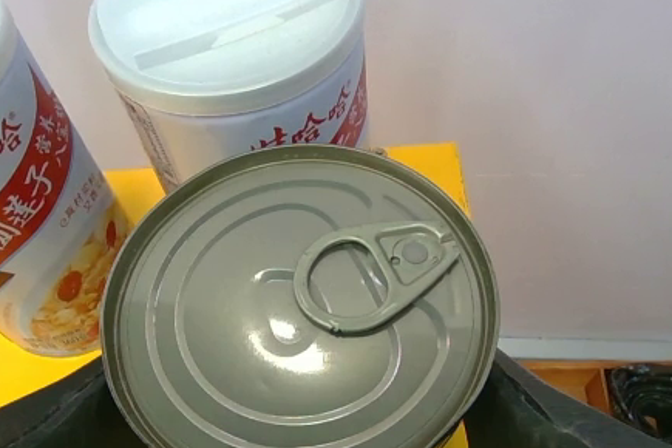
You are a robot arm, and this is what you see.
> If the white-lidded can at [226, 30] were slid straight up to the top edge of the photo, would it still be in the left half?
yes
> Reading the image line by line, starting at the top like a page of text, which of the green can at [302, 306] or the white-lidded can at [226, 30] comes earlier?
the white-lidded can
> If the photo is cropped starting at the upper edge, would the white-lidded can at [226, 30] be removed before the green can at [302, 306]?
yes
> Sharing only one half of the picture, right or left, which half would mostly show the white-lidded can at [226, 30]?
left
